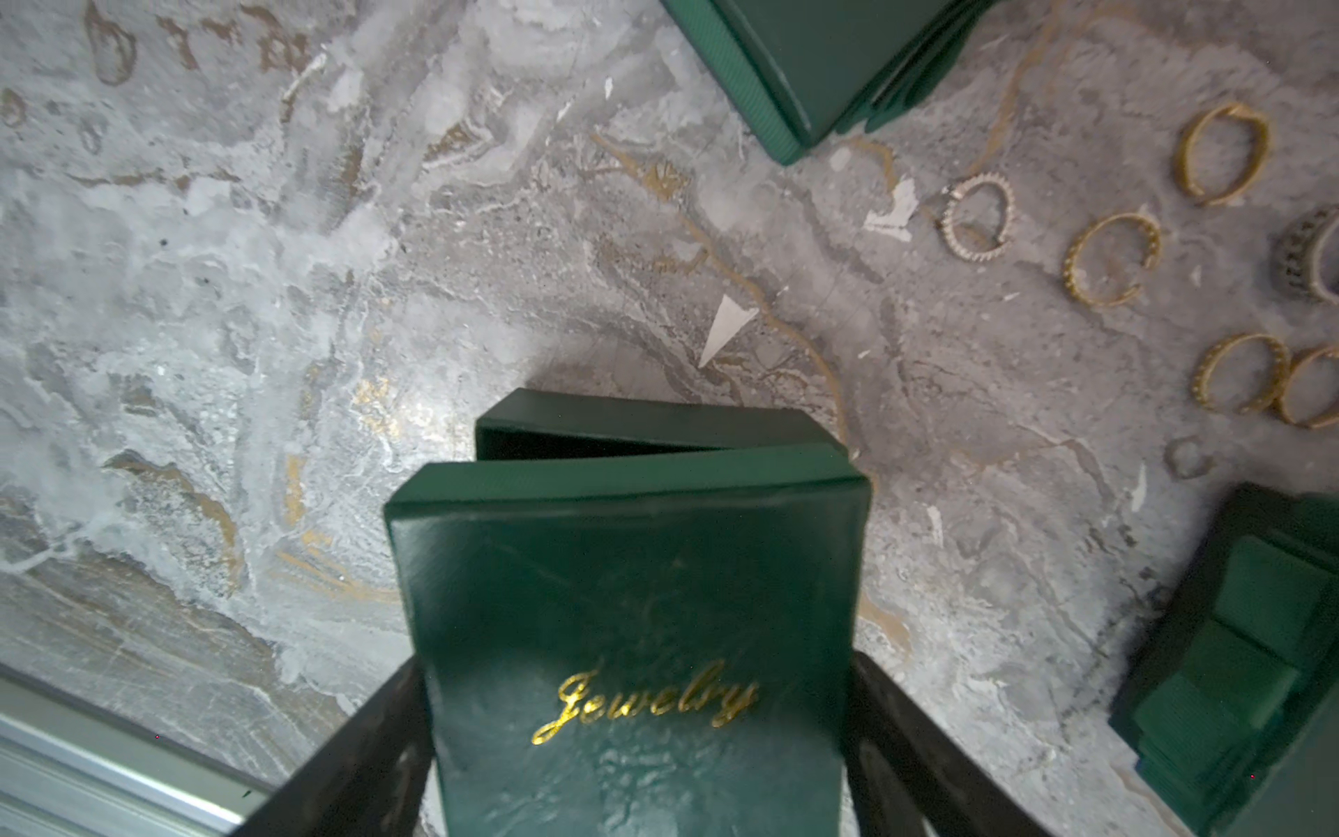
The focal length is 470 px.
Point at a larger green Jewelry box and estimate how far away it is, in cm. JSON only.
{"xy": [630, 597], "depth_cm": 8.1}
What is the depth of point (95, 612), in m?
0.162
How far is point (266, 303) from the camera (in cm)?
13.1
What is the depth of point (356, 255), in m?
0.127
